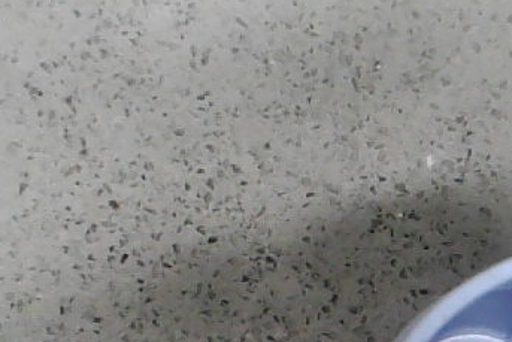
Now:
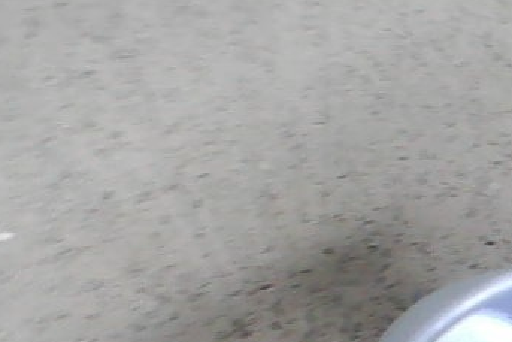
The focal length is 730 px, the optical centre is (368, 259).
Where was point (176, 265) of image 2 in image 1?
out of view
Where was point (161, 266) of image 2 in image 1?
out of view
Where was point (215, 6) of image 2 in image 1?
out of view
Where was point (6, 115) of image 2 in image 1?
out of view
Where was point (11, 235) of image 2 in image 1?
out of view
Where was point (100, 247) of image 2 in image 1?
out of view
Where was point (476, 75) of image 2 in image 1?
out of view
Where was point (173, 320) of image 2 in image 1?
out of view
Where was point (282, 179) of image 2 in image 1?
out of view
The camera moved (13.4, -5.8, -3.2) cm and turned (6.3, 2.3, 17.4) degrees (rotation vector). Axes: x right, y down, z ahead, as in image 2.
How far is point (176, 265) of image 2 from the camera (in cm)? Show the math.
In image 1: out of view, so can't triangulate
Depth ~ 27.0 cm
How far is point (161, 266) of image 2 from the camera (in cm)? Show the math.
In image 1: out of view, so can't triangulate
Depth ~ 27.0 cm
